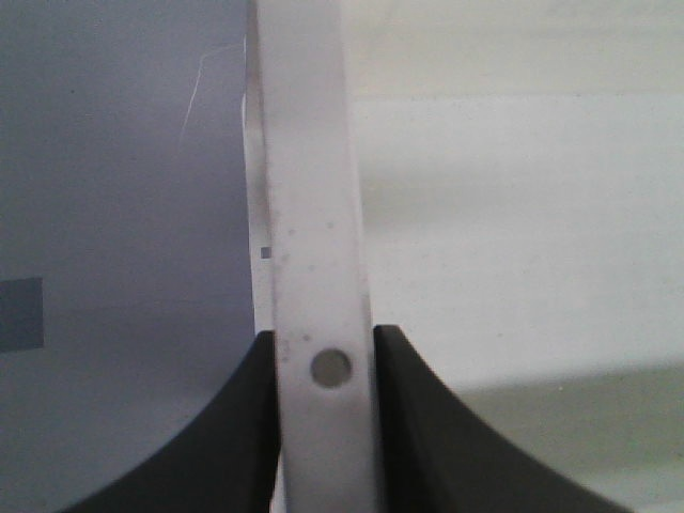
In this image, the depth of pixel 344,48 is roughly 10cm.
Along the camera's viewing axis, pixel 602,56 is 29cm out.
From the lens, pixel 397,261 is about 31cm away.
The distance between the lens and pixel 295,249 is 9cm.
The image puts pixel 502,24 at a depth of 24cm.
